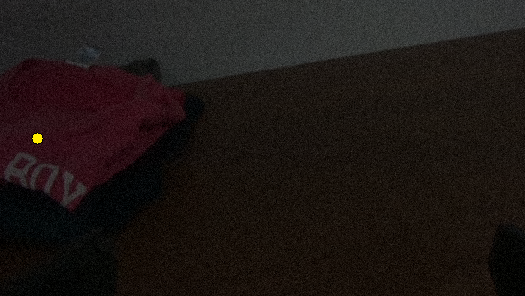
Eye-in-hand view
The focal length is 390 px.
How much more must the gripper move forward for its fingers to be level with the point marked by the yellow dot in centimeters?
Looks like 21.5 centimetres.
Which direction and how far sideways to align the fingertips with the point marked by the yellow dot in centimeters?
It comes to 23.1 centimetres to the left.
